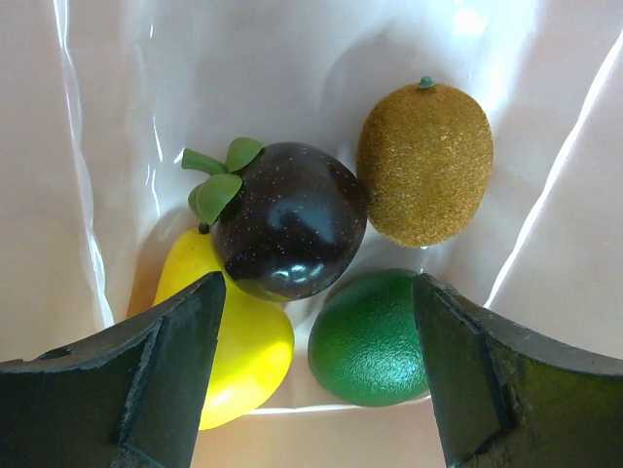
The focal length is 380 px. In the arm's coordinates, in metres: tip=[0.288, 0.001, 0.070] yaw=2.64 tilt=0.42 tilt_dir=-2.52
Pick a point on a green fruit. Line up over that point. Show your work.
Green fruit: pixel (375, 336)
Spot straight below the gripper: (318, 283)
Gap right in the picture ~ 0.028 m
Gap up in the picture ~ -0.041 m
Picture right, in the arm's axes = (cos(yaw), sin(yaw)) = (cos(2.64), sin(2.64)) = (-0.877, 0.481)
Picture up, in the arm's axes = (-sin(yaw), cos(yaw)) = (-0.481, -0.877)
Move = gap right * picture right + gap up * picture up = 0.028 * (-0.877, 0.481) + (-0.041) * (-0.481, -0.877) = (-0.005, 0.049) m
New position = tip + move = (0.288, 0.001) + (-0.005, 0.049) = (0.283, 0.050) m
Length of the move = sqrt((-0.005)**2 + 0.049**2) = 0.049 m
Lined up to begin with (within 0.02 m)? 0.049 >= 0.02, so no
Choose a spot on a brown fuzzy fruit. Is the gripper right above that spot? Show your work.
Brown fuzzy fruit: pixel (425, 163)
Spot straight below the gripper: (318, 283)
Gap right in the picture ~ 0.046 m
Gap up in the picture ~ 0.041 m
Picture right, in the arm's axes = (cos(yaw), sin(yaw)) = (cos(2.64), sin(2.64)) = (-0.877, 0.481)
Picture up, in the arm's axes = (-sin(yaw), cos(yaw)) = (-0.481, -0.877)
Move = gap right * picture right + gap up * picture up = 0.046 * (-0.877, 0.481) + 0.041 * (-0.481, -0.877) = (-0.060, -0.014) m
New position = tip + move = (0.288, 0.001) + (-0.060, -0.014) = (0.228, -0.013) m
Length of the move = sqrt((-0.060)**2 + (-0.014)**2) = 0.062 m
Lined up (within 0.02 m)? 0.062 >= 0.02, so no
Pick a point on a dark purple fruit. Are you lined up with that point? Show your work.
Dark purple fruit: pixel (289, 222)
Spot straight below the gripper: (318, 283)
Gap right in the picture ~ -0.010 m
Gap up in the picture ~ 0.026 m
Picture right, in the arm's axes = (cos(yaw), sin(yaw)) = (cos(2.64), sin(2.64)) = (-0.877, 0.481)
Picture up, in the arm's axes = (-sin(yaw), cos(yaw)) = (-0.481, -0.877)
Move = gap right * picture right + gap up * picture up = -0.010 * (-0.877, 0.481) + 0.026 * (-0.481, -0.877) = (-0.004, -0.028) m
New position = tip + move = (0.288, 0.001) + (-0.004, -0.028) = (0.284, -0.027) m
Length of the move = sqrt((-0.004)**2 + (-0.028)**2) = 0.028 m
Lined up (within 0.02 m)? 0.028 >= 0.02, so no
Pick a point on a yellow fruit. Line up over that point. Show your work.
Yellow fruit: pixel (243, 351)
Spot straight below the gripper: (318, 283)
Gap right in the picture ~ -0.033 m
Gap up in the picture ~ -0.036 m
Picture right, in the arm's axes = (cos(yaw), sin(yaw)) = (cos(2.64), sin(2.64)) = (-0.877, 0.481)
Picture up, in the arm's axes = (-sin(yaw), cos(yaw)) = (-0.481, -0.877)
Move = gap right * picture right + gap up * picture up = -0.033 * (-0.877, 0.481) + (-0.036) * (-0.481, -0.877) = (0.046, 0.016) m
New position = tip + move = (0.288, 0.001) + (0.046, 0.016) = (0.334, 0.017) m
Length of the move = sqrt(0.046**2 + 0.016**2) = 0.049 m
Lined up to begin with (within 0.02 m)? 0.049 >= 0.02, so no
